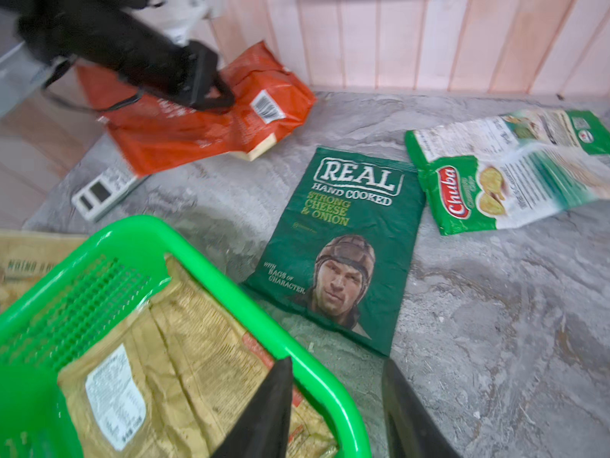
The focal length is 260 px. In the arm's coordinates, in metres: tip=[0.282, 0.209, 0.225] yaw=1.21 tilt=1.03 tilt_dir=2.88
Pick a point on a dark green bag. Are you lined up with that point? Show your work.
Dark green bag: at (332, 271)
Where the gripper would land, going straight down: (369, 390)
Offset right in the image ≈ -0.039 m
Offset up in the image ≈ 0.121 m
Image right, in the arm's axes = (cos(yaw), sin(yaw)) = (cos(1.21), sin(1.21)) = (0.353, 0.936)
Image up, in the arm's axes = (-sin(yaw), cos(yaw)) = (-0.936, 0.353)
Move = offset right × image right + offset up × image up = -0.039 × (0.353, 0.936) + 0.121 × (-0.936, 0.353) = (-0.127, 0.006) m
New position = tip + move = (0.282, 0.209) + (-0.127, 0.006) = (0.155, 0.215) m
Length of the move = √((-0.127)² + 0.006²) = 0.127 m
Lined up (within 0.02 m)? 0.127 ≥ 0.02, so no
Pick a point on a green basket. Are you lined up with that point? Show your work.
Green basket: at (113, 272)
Where the gripper would land, going straight down: (369, 390)
Offset right in the image ≈ -0.307 m
Offset up in the image ≈ 0.113 m
Image right, in the arm's axes = (cos(yaw), sin(yaw)) = (cos(1.21), sin(1.21)) = (0.353, 0.936)
Image up, in the arm's axes = (-sin(yaw), cos(yaw)) = (-0.936, 0.353)
Move = offset right × image right + offset up × image up = -0.307 × (0.353, 0.936) + 0.113 × (-0.936, 0.353) = (-0.214, -0.247) m
New position = tip + move = (0.282, 0.209) + (-0.214, -0.247) = (0.068, -0.038) m
Length of the move = √((-0.214)² + (-0.247)²) = 0.327 m
Lined up (within 0.02 m)? 0.327 ≥ 0.02, so no
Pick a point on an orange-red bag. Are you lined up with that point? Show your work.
Orange-red bag: at (164, 136)
Where the gripper would land, going straight down: (369, 390)
Offset right in the image ≈ -0.243 m
Offset up in the image ≈ 0.260 m
Image right, in the arm's axes = (cos(yaw), sin(yaw)) = (cos(1.21), sin(1.21)) = (0.353, 0.936)
Image up, in the arm's axes = (-sin(yaw), cos(yaw)) = (-0.936, 0.353)
Move = offset right × image right + offset up × image up = -0.243 × (0.353, 0.936) + 0.260 × (-0.936, 0.353) = (-0.329, -0.136) m
New position = tip + move = (0.282, 0.209) + (-0.329, -0.136) = (-0.047, 0.073) m
Length of the move = √((-0.329)² + (-0.136)²) = 0.356 m
Lined up (within 0.02 m)? 0.356 ≥ 0.02, so no
